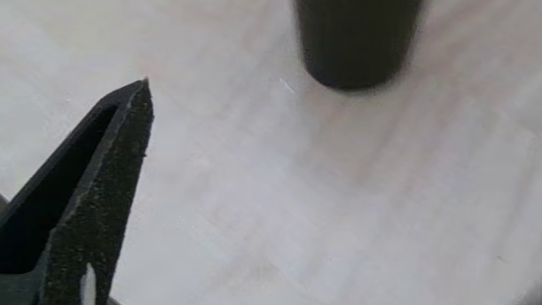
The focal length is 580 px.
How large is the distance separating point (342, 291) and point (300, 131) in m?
0.090

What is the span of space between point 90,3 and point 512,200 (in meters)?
0.281

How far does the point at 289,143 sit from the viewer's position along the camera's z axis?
307mm

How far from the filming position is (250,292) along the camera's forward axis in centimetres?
26.7

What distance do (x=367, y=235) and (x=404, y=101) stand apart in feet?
0.272

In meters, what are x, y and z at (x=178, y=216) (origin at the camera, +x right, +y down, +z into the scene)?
(-0.045, 0.031, 0.290)

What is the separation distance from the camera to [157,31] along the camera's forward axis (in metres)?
0.355

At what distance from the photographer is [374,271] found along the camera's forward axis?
0.880 feet

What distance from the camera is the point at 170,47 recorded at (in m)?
0.348

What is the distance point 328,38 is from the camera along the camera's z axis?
0.279 m

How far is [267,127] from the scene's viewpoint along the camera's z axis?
1.029ft

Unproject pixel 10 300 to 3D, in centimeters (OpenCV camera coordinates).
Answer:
(-3.4, 1.9, 7.8)

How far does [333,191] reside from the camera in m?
0.290

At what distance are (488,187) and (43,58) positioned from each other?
266 millimetres

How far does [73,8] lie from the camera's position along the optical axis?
37.2cm

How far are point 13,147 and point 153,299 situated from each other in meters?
0.121

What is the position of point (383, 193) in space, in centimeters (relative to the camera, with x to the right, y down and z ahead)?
(5.7, 2.0, 28.8)

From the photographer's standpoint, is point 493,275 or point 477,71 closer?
point 493,275

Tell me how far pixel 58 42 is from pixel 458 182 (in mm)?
250
